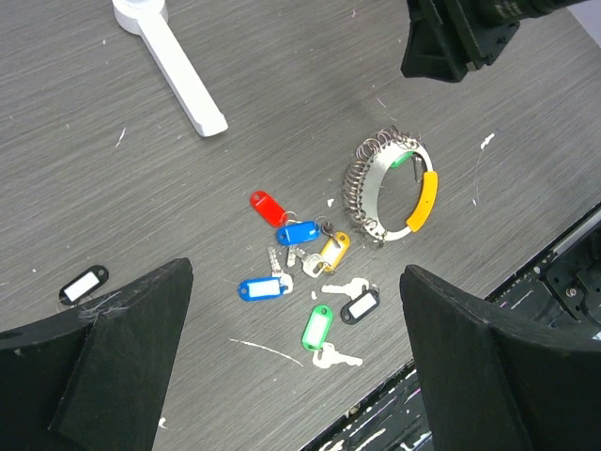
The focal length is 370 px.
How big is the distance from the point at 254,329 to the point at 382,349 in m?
0.138

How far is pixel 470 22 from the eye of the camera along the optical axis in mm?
262

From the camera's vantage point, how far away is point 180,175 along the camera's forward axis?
39.8cm

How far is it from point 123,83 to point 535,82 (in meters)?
0.547

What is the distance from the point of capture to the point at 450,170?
45.8 cm

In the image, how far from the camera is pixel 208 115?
39.4 cm

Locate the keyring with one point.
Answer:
(360,189)

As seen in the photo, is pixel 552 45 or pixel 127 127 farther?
pixel 552 45

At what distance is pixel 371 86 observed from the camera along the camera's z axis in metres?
0.468

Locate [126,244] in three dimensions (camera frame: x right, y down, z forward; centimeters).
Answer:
(-17.7, 1.8, 37.1)

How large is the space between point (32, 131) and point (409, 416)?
494 mm

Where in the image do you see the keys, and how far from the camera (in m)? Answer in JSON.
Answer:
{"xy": [299, 232], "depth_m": 0.398}

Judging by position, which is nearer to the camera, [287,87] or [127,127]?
[127,127]

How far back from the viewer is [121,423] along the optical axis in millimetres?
93

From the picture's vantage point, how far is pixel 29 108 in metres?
0.387

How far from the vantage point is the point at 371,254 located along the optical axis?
16.27 inches

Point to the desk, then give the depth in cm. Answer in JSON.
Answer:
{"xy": [283, 113], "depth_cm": 43.7}

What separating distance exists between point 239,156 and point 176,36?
0.172 metres

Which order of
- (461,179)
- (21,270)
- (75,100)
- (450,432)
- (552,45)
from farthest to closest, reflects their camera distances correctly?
(552,45) → (461,179) → (75,100) → (21,270) → (450,432)

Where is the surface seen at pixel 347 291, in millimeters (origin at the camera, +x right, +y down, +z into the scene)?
(51, 69, 397)
